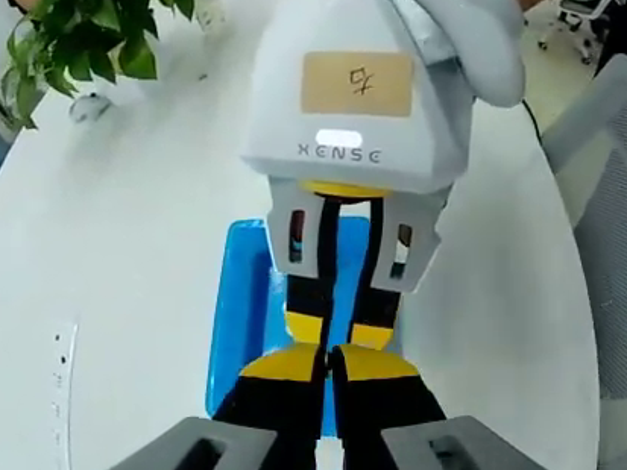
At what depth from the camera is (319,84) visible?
0.218 feet

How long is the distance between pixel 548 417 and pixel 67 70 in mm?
704

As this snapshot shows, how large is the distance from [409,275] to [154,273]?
28.6cm

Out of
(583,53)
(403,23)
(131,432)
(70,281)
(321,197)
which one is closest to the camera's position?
(403,23)

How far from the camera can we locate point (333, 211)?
154 millimetres

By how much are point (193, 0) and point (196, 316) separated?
0.48 metres

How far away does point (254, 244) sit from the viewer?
0.956 feet

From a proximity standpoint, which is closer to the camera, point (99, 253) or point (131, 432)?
point (131, 432)

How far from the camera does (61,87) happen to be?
1.187ft

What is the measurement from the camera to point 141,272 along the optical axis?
329mm

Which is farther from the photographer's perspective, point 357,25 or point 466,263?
point 466,263

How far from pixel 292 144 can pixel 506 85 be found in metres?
0.05

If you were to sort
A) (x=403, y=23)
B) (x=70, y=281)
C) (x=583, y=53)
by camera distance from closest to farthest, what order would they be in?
(x=403, y=23), (x=70, y=281), (x=583, y=53)

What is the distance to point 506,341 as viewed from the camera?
9.15 inches

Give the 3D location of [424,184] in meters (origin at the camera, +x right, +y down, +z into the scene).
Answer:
(0.026, -0.012, 0.071)

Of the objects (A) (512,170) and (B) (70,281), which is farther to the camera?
(B) (70,281)

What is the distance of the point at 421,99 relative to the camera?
6.4 centimetres

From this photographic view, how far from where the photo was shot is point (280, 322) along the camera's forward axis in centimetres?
27.8

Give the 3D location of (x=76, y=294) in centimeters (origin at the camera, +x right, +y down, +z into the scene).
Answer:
(-30.9, 8.8, 33.1)

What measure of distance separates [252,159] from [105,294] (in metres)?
0.36

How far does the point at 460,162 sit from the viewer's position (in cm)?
8.0

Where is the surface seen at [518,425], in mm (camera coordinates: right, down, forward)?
(170, 170, 197)

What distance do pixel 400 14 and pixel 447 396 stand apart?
26.5 centimetres
